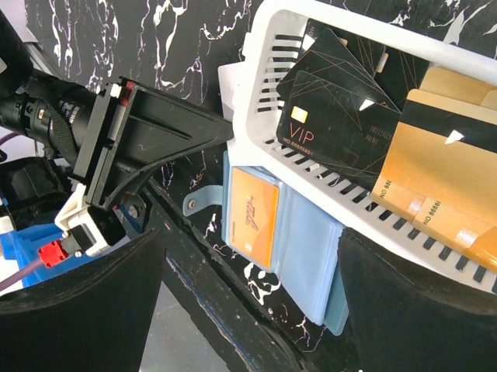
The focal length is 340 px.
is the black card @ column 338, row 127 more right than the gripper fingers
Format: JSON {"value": true}
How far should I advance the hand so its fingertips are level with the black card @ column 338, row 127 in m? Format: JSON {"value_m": 0.09}
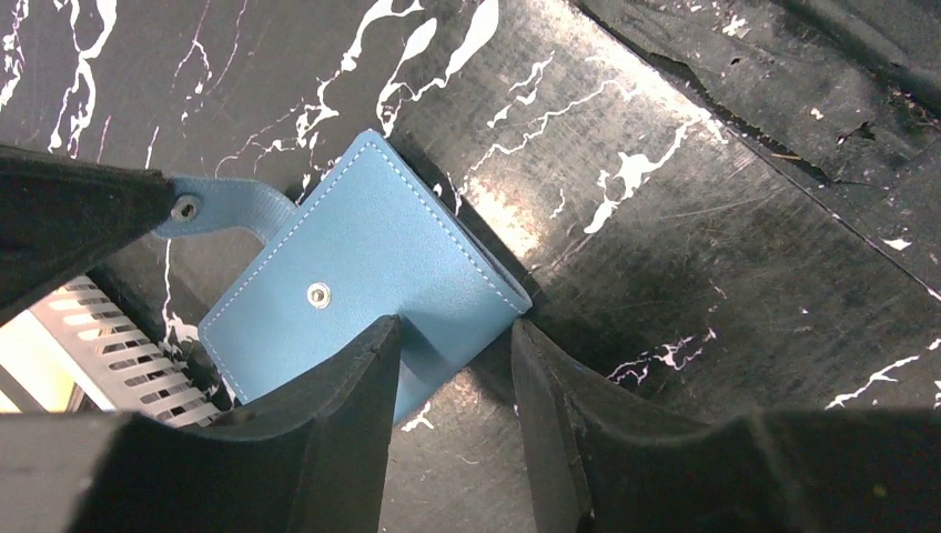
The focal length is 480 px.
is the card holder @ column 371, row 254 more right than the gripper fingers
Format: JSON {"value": false}
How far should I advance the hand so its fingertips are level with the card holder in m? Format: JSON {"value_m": 0.02}
